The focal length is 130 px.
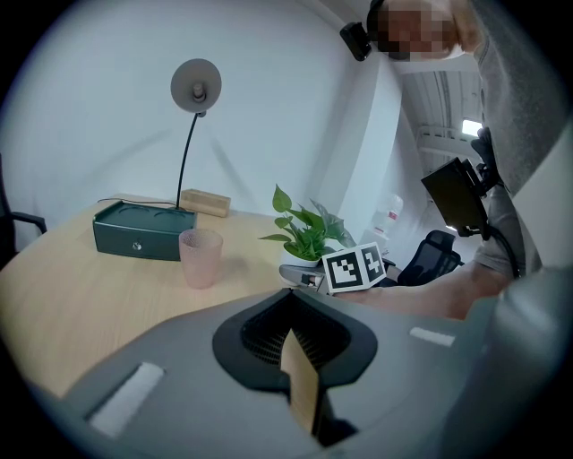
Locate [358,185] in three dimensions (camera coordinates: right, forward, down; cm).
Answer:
(52.5, 92.8, -31.5)

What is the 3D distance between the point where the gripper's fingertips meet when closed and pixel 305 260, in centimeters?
17.3

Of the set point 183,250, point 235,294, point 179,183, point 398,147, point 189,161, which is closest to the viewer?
point 183,250

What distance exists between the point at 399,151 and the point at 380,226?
144.1 centimetres

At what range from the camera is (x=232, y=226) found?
55.0 cm

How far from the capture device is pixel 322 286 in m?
0.225

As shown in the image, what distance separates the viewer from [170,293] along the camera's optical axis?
17.7cm

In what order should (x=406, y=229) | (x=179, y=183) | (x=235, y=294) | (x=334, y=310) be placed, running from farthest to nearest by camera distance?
(x=406, y=229) → (x=179, y=183) → (x=235, y=294) → (x=334, y=310)

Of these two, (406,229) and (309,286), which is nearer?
(309,286)

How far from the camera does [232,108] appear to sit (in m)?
0.556

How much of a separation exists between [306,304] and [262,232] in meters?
0.530

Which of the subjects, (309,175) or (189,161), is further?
(309,175)

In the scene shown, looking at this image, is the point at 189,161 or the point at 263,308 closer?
the point at 263,308

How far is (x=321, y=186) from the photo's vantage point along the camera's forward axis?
1.058 meters

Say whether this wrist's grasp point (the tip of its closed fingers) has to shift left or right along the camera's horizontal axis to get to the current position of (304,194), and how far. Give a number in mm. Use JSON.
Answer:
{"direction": "right", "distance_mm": 115}

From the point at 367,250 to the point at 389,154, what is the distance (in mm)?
1381

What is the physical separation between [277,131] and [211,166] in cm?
44.6

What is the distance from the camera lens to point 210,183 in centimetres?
66.9

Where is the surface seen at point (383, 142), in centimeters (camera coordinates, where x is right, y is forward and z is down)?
(82.4, 92.1, -73.1)

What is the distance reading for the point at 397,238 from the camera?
289.5 cm

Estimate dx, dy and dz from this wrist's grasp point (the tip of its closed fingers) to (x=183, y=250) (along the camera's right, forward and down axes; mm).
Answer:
(-178, 74, -15)

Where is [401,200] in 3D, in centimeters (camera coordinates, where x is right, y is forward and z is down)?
(125.9, 124.0, -29.8)

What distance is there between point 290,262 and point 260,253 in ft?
0.530

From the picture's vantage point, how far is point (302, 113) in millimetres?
747

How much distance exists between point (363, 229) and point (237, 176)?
1155 mm

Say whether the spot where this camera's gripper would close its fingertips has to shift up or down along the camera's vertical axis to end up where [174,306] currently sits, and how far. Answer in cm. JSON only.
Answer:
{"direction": "down", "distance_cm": 7.5}

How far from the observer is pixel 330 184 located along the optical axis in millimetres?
994
